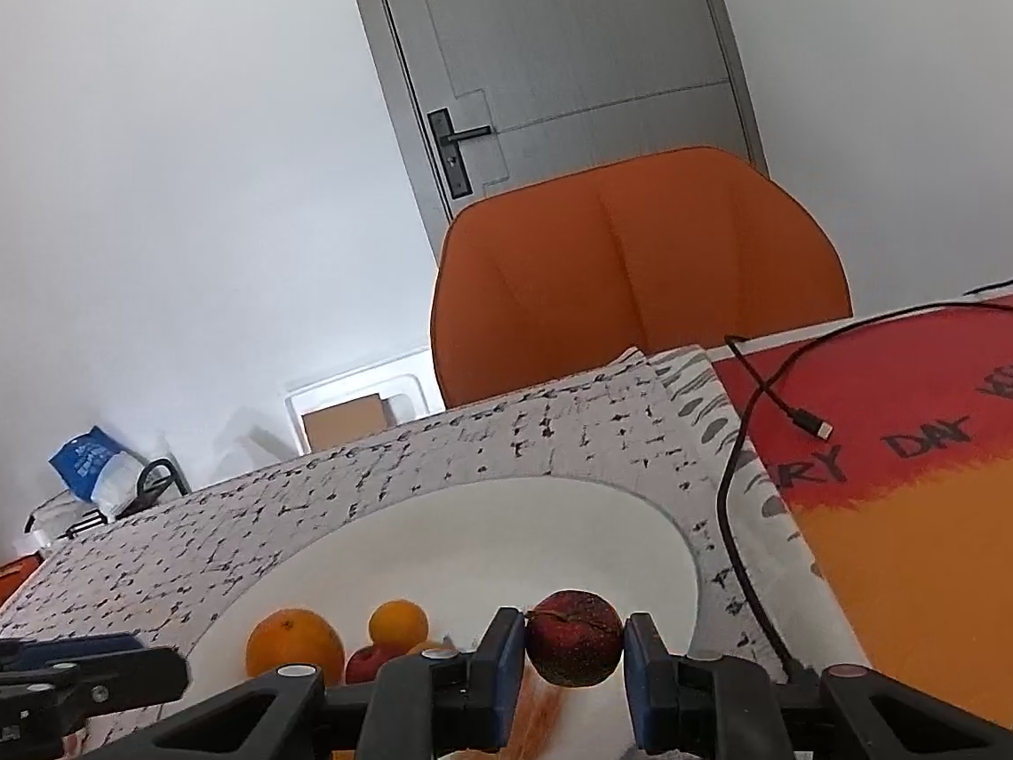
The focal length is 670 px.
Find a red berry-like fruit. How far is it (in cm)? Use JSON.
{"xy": [576, 632], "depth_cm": 12.9}
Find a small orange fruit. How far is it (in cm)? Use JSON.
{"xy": [290, 636], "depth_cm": 22.9}
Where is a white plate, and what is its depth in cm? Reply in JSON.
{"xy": [467, 552], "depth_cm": 28.7}
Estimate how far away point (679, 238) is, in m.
0.75
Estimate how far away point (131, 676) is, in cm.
16.6
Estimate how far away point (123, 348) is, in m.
1.64
